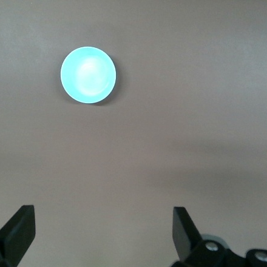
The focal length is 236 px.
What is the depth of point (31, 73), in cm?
54.1
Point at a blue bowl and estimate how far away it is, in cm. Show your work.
Location: (88, 76)
Opposite edges: (60, 75), (116, 75)
Size in the image = 116 - 60 = 56 px
Physical size: about 12.1 cm
Distance = focal length * physical size / size in the image = 236 * 12.1 / 56 = 51.0 cm
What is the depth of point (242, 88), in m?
0.539
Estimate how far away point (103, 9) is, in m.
0.517
